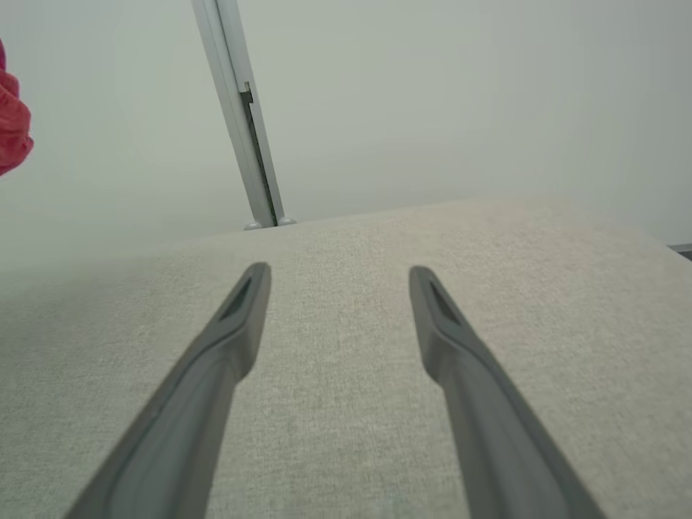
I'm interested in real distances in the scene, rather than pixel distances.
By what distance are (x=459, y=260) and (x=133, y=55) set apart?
1.972 ft

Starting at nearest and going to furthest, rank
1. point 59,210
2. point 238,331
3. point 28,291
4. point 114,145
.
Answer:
point 238,331
point 28,291
point 114,145
point 59,210

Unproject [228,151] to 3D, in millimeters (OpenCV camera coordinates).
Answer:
(-215, -198, 638)

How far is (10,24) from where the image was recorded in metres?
0.517

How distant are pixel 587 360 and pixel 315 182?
55.1 cm

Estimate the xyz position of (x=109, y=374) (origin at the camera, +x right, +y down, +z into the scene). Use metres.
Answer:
(-0.160, 0.078, 0.235)

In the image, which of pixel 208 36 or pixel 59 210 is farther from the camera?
pixel 59 210

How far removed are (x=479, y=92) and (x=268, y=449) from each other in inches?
24.81

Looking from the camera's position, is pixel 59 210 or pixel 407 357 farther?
pixel 59 210

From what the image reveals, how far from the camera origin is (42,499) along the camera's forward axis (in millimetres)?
171

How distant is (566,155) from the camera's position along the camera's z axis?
2.173 ft

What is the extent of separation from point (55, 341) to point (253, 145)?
0.471m

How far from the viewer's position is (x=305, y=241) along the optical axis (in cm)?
37.8

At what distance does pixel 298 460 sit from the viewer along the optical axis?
0.177 meters

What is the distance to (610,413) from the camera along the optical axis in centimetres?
18.1

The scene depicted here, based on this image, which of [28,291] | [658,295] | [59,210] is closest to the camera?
[658,295]

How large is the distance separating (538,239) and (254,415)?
285mm

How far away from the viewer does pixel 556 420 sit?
0.595 ft

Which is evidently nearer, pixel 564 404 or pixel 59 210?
pixel 564 404

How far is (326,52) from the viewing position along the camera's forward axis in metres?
0.563

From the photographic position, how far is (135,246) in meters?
0.730

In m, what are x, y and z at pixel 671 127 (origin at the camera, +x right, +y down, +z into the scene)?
(0.611, -0.248, 0.637)

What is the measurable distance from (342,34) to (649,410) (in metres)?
0.595
